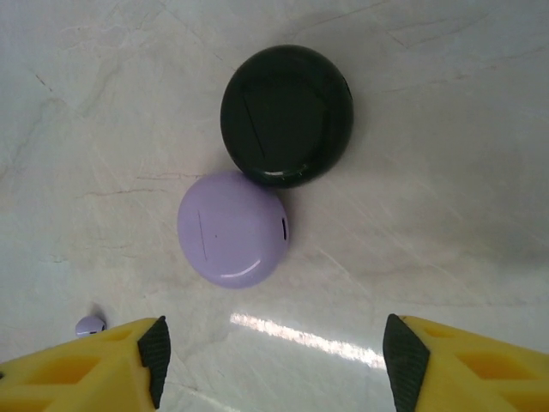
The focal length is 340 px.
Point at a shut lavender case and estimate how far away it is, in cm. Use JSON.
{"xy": [232, 227], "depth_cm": 12.9}
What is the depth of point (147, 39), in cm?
15.8
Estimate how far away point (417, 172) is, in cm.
11.5
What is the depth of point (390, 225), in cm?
12.2
